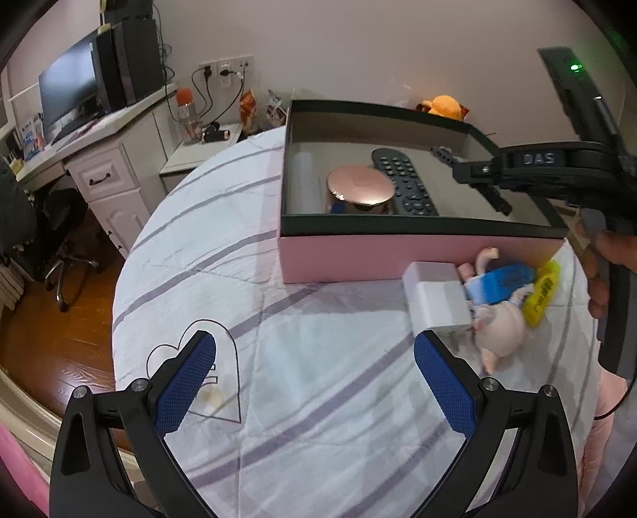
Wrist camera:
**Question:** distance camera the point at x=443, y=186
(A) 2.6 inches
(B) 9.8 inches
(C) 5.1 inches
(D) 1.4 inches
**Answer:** B

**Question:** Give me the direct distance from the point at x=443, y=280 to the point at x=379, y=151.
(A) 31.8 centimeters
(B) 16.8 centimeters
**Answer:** B

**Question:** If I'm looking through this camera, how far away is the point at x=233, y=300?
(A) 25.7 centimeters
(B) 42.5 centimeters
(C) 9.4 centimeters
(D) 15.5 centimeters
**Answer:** D

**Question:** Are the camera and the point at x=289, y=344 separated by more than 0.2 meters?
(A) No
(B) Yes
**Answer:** A

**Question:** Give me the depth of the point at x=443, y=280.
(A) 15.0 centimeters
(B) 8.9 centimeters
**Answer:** A

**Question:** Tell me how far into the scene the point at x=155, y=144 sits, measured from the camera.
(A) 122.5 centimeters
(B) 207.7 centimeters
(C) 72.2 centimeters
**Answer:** C

